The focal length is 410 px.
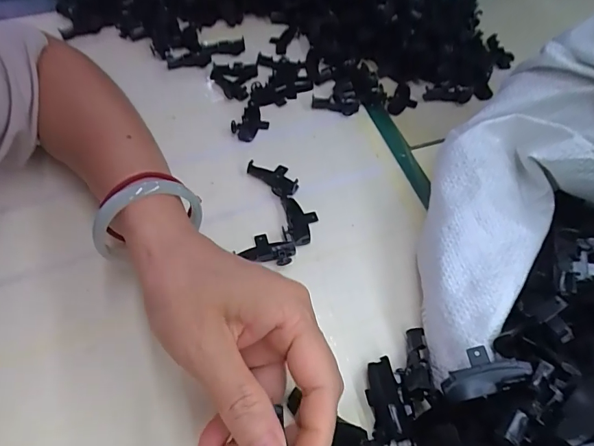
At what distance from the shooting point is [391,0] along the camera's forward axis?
1.371 ft

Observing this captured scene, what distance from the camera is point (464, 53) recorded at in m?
0.383

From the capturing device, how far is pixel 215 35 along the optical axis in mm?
420

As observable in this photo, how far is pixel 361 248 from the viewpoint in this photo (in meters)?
0.288

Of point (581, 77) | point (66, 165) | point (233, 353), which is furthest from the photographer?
point (66, 165)

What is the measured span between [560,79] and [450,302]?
0.158 metres

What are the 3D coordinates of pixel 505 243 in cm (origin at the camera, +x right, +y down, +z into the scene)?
(11.8, 1.1, 23.4)

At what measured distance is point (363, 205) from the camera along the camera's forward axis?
30.5cm

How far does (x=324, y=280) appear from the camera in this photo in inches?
10.90

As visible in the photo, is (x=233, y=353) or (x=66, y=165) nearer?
(x=233, y=353)

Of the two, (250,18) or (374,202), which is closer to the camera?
(374,202)

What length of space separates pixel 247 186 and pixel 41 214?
151 millimetres

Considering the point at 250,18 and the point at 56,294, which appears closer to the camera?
the point at 56,294

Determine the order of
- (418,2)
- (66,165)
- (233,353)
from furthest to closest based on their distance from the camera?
(418,2)
(66,165)
(233,353)

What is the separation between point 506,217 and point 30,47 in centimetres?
31.7

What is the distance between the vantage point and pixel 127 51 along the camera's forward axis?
421 mm

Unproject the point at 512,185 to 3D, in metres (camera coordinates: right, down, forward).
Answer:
(0.135, -0.023, 0.259)

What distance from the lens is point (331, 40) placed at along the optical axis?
0.387m

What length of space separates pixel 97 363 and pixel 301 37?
350 mm

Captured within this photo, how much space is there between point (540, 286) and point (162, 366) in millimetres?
222

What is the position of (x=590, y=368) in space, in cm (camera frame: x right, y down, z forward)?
(14.0, 6.9, 19.7)

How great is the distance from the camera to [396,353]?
0.818 ft

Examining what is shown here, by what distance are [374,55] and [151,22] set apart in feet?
0.753
